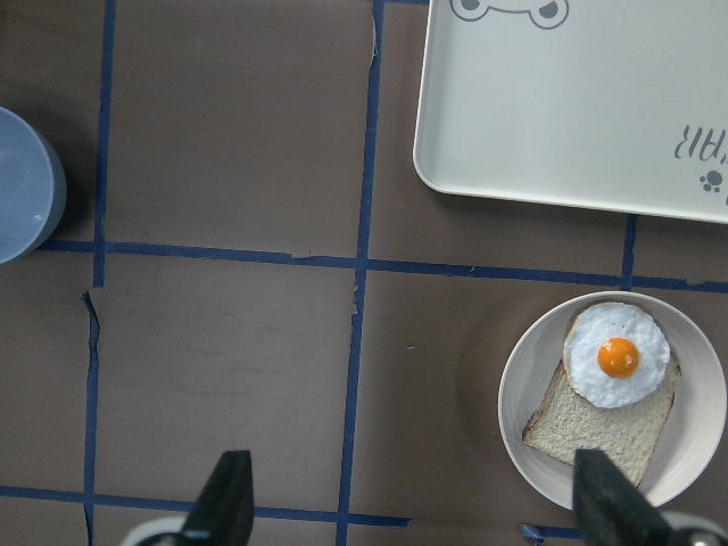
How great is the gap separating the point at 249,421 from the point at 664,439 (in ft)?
1.241

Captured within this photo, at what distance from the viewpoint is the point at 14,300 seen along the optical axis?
0.486 m

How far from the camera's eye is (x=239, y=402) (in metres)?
0.488

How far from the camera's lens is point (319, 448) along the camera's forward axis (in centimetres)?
48.9

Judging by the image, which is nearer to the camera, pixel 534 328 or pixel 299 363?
pixel 534 328

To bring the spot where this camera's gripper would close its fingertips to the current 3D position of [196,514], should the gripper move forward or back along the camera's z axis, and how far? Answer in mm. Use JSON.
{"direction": "back", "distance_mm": 47}

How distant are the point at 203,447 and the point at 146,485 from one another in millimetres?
65

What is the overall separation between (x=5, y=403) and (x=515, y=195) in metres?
0.509

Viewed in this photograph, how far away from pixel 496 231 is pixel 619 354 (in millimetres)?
146

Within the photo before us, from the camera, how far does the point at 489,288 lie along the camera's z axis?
1.573 feet

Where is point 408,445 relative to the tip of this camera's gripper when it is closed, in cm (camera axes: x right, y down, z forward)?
(2.6, 10.0, 32.7)

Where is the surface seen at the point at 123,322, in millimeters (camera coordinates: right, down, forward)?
(-225, 44, 486)

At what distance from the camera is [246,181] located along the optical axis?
0.478 m

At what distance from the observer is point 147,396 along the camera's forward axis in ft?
1.604

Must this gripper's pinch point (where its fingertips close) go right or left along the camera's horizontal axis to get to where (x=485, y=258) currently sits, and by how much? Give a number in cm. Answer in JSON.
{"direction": "right", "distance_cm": 9.5}

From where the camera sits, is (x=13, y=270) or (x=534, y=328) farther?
(x=13, y=270)

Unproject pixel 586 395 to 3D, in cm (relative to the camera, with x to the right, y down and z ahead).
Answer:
(18.9, 10.4, 45.6)

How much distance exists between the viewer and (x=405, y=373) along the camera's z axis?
1.589 ft

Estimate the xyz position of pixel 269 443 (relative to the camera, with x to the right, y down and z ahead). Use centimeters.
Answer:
(-9.1, 15.6, 49.0)

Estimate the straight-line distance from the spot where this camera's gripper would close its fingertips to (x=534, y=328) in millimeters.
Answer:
320

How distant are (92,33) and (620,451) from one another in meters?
0.600

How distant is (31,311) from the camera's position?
0.487 meters

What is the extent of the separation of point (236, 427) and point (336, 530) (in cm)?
13.5

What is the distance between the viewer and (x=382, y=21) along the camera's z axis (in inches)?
18.49
